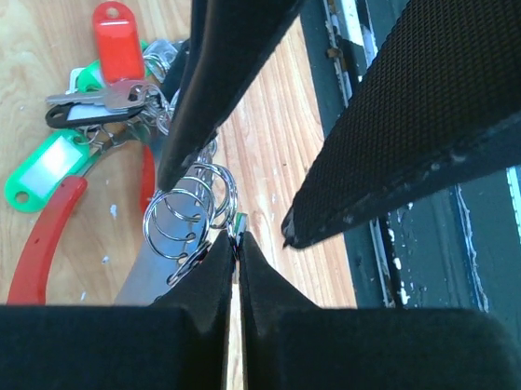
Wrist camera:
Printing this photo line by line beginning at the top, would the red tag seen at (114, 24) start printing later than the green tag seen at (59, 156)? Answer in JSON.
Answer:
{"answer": "no"}
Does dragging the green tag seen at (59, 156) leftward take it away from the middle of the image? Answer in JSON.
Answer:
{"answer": "yes"}
